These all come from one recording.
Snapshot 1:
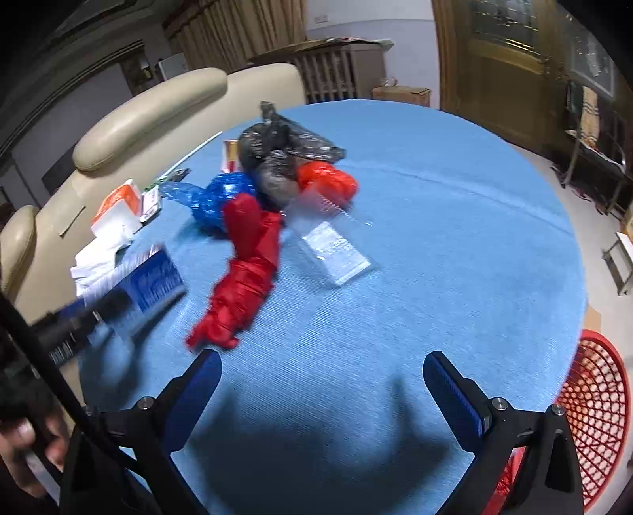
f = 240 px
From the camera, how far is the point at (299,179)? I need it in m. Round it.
0.23
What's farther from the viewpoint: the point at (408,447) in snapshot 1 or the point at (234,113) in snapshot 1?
point at (234,113) in snapshot 1
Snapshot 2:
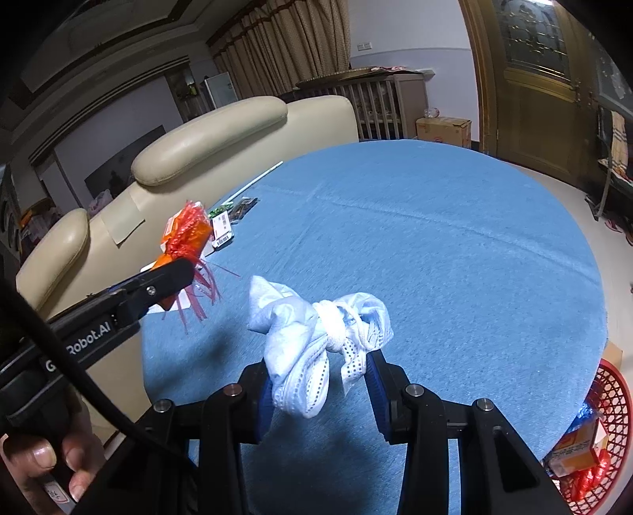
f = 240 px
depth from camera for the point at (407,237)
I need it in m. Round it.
0.33
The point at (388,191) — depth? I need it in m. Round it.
0.44
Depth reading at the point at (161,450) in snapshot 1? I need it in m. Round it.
0.04
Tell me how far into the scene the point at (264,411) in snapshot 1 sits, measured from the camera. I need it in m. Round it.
0.15
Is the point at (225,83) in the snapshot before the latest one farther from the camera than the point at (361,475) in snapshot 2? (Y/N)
Y
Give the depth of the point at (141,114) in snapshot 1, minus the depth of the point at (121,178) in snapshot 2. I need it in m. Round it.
-2.11
